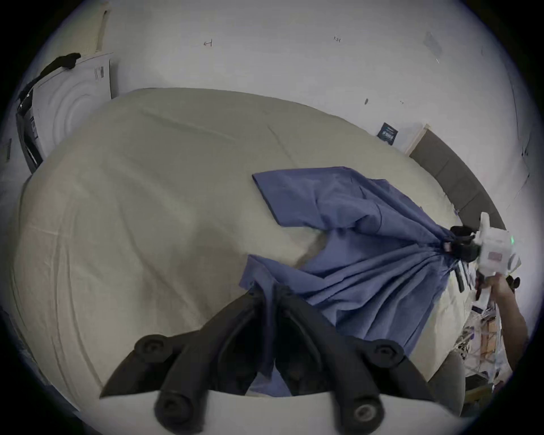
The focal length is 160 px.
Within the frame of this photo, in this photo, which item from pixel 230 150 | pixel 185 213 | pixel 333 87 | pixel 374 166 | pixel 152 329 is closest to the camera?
pixel 152 329

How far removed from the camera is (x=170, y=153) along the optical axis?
222 mm

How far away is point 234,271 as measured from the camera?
150 mm

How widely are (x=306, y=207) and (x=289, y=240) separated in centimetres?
5.2

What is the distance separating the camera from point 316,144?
1.252ft

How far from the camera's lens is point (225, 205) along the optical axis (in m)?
0.192

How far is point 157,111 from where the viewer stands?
0.322m

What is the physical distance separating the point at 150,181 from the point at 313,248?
238 mm

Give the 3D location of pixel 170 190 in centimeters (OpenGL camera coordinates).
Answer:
(-13.3, 3.6, -18.1)

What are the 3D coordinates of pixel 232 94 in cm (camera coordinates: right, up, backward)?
(-17.8, 55.6, -56.8)

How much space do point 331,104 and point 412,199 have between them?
0.732 m

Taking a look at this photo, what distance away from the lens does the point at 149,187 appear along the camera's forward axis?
0.174m

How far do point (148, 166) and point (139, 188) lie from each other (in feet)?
0.155

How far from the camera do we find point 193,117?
32.5cm

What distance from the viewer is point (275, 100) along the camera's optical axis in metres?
0.632

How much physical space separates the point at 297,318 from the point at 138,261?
0.522 feet

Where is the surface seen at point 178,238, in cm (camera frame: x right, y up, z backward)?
(-9.9, -2.2, -15.1)

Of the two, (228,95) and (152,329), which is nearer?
(152,329)

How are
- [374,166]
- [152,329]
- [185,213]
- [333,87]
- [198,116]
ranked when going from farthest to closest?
1. [333,87]
2. [374,166]
3. [198,116]
4. [185,213]
5. [152,329]

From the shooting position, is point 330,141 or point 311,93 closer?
point 330,141

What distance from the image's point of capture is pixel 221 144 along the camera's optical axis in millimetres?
270

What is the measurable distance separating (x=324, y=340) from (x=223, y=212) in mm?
165

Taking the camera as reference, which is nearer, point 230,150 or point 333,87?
point 230,150
